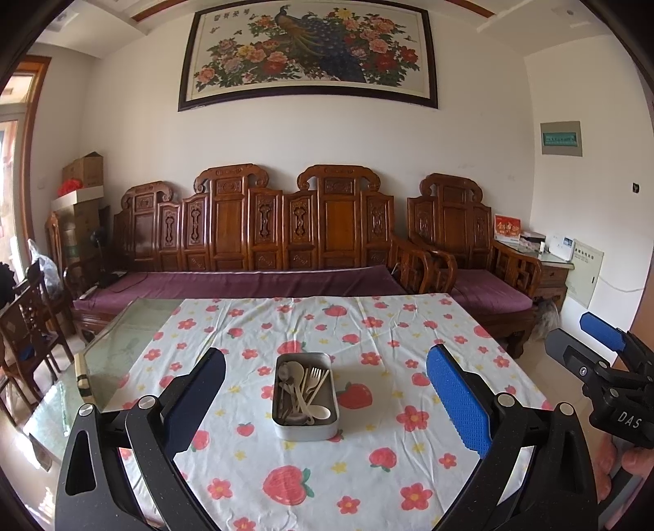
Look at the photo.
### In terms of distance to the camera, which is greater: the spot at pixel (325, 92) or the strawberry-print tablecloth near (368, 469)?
It's the spot at pixel (325, 92).

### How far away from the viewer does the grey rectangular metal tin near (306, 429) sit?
About 38 centimeters from the camera.

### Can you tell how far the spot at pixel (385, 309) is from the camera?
Roughly 86 centimeters.

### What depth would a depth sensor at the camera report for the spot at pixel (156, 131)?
I'd estimate 128 centimeters.

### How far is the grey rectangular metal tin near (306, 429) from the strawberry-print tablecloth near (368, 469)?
Close to 13 centimeters.

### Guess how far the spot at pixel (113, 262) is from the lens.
The camera is 143 centimeters from the spot at pixel (113, 262).

